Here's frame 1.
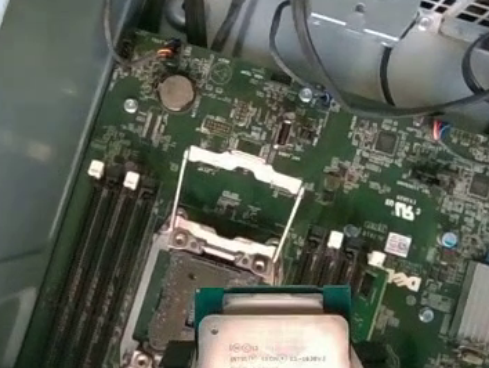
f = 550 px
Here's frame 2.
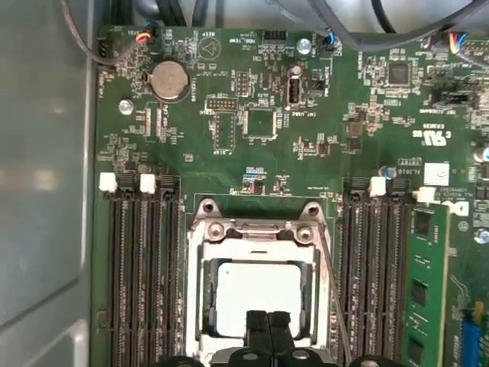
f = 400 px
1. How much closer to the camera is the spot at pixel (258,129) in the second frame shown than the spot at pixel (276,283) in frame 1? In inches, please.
3.6 inches
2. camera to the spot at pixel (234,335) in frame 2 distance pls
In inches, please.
8.2 inches
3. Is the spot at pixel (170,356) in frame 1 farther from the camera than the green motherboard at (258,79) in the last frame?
no
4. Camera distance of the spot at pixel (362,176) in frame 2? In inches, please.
8.4 inches
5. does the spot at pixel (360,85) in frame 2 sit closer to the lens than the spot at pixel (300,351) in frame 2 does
no
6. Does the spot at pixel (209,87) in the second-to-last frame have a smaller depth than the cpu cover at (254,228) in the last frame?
no
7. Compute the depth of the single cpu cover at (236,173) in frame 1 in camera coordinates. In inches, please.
12.3 inches
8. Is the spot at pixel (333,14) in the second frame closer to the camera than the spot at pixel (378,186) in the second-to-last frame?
yes
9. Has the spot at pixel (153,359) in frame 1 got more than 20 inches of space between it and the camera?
no
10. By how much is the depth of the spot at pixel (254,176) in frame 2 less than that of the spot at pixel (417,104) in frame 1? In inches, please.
4.4 inches
